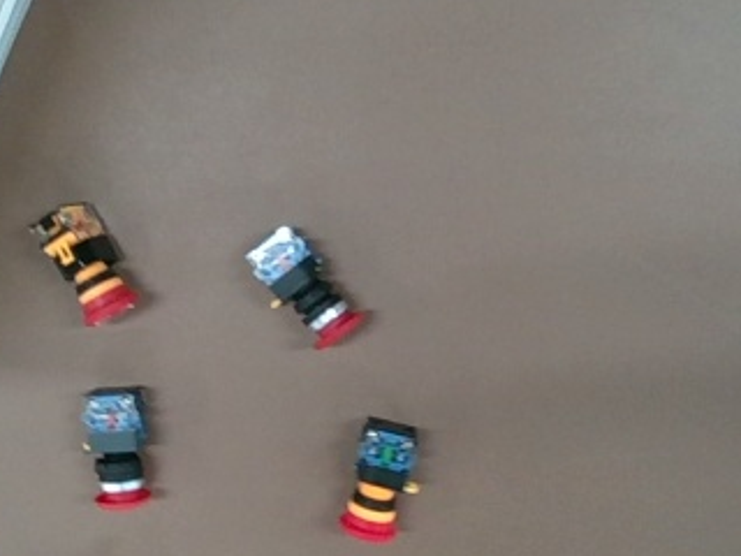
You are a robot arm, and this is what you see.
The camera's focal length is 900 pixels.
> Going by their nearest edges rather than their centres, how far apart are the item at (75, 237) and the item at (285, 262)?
about 0.079 meters
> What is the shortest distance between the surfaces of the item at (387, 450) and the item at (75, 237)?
about 0.167 meters
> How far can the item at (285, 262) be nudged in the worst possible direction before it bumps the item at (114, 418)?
about 0.103 meters
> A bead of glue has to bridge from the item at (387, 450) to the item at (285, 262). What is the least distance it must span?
about 0.054 meters
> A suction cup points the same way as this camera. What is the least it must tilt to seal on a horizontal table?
about 6°
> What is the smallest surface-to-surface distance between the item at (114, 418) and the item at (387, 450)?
about 0.130 meters
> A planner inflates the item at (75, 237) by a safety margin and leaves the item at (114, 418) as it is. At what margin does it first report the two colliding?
about 0.045 meters
